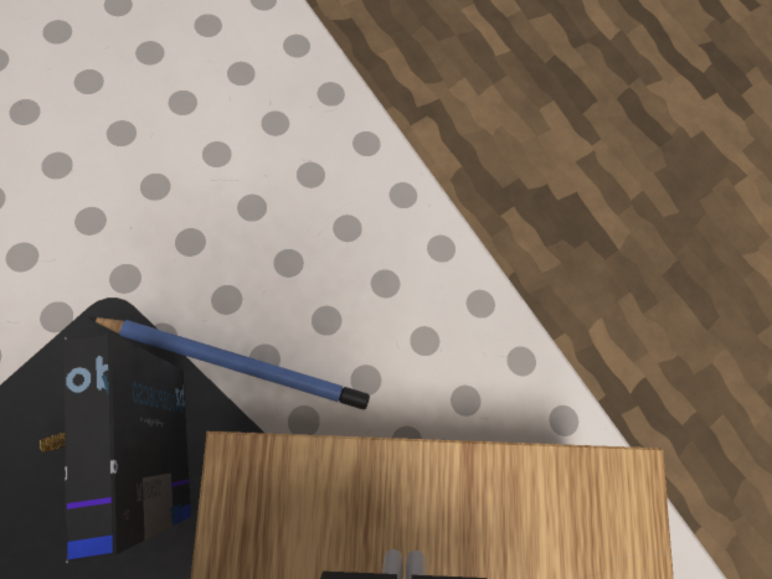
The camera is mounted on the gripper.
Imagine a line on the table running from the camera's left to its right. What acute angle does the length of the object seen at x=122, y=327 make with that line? 16 degrees
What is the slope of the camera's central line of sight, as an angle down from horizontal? 74 degrees
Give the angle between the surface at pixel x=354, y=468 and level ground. 0 degrees
